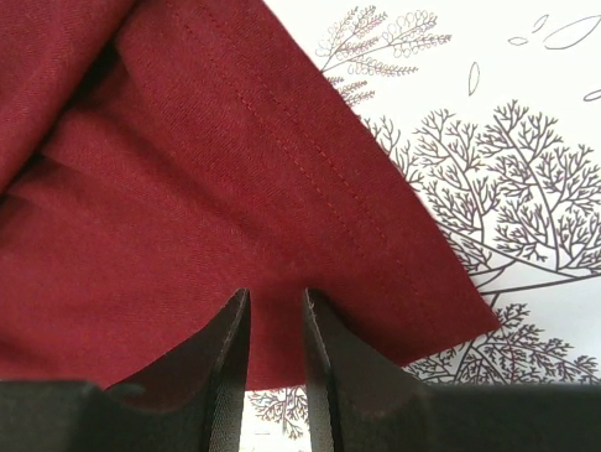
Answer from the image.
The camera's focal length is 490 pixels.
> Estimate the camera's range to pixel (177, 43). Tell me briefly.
The depth is 14.1 centimetres.
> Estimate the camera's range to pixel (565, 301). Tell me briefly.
The depth is 12.0 centimetres.
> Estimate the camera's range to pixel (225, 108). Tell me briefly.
The depth is 14.2 centimetres.
